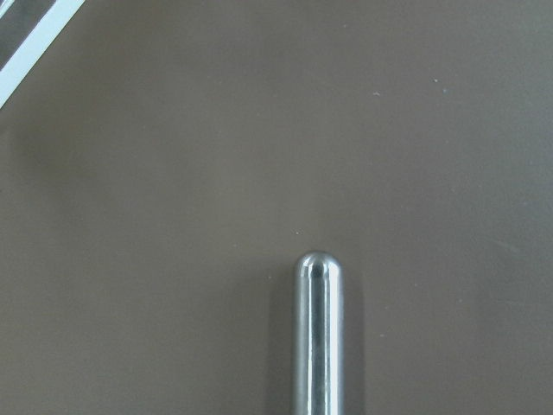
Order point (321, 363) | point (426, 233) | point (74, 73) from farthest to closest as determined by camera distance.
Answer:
1. point (74, 73)
2. point (426, 233)
3. point (321, 363)

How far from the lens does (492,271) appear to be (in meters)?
0.198

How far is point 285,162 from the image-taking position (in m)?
0.212

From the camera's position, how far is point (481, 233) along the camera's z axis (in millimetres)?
201

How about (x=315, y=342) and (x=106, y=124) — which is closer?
(x=315, y=342)

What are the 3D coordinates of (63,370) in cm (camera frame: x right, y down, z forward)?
(-11.1, 8.4, 20.8)

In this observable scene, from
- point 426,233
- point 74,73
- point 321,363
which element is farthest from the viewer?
point 74,73

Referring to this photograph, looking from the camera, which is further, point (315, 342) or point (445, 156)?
point (445, 156)

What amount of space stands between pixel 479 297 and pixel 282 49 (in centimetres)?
16.4

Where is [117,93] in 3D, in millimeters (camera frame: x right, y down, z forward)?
(-89, -65, 224)

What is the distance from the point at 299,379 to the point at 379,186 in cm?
10.2

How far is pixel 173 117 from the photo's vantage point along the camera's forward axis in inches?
8.66

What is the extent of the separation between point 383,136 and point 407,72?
37mm

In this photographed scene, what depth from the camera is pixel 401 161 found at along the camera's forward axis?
20.8cm

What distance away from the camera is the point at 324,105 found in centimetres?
21.4

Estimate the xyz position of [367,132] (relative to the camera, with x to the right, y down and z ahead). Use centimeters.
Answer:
(4.8, -4.0, 21.1)

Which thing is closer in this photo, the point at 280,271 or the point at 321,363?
the point at 321,363

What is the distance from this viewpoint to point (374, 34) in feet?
0.711

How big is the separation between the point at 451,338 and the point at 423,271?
3.5 cm

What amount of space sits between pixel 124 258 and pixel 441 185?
169mm

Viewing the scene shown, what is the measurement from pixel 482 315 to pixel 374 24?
0.160 meters

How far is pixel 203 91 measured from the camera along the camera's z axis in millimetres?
220

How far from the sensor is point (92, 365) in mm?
208
